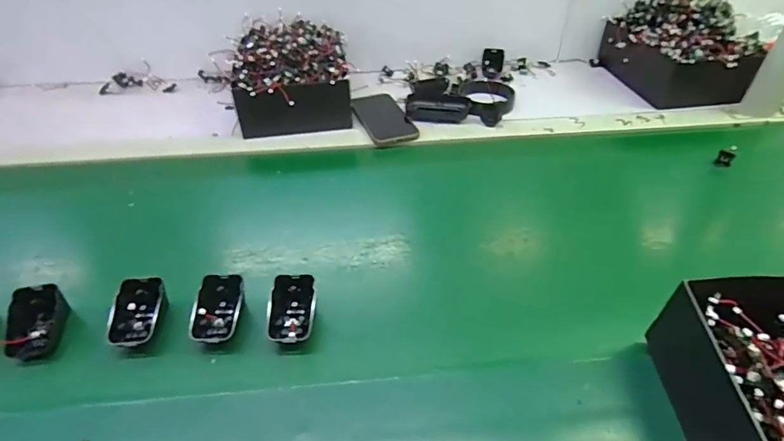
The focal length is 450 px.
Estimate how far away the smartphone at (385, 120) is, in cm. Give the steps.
Edge pixels: (351, 99), (418, 137)
Real span parallel to the image plane ≈ 12.7 cm
Apparent span = sqrt((418 - 351)^2 + (137 - 99)^2) = 77 px
Distance from the camera = focal length * real span / apparent span = 450 * 12.7 / 77 = 74.2 cm
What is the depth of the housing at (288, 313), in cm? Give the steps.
Edge pixels: (291, 275), (291, 344)
Real span parallel to the image plane ≈ 6.9 cm
Apparent span = 344 - 275 = 69 px
Distance from the camera = focal length * real span / apparent span = 450 * 6.9 / 69 = 45.0 cm
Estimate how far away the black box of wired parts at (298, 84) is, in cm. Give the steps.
Edge pixels: (298, 16), (298, 133)
Real span parallel to the image plane ≈ 19.7 cm
Apparent span = 133 - 16 = 117 px
Distance from the camera = focal length * real span / apparent span = 450 * 19.7 / 117 = 75.8 cm
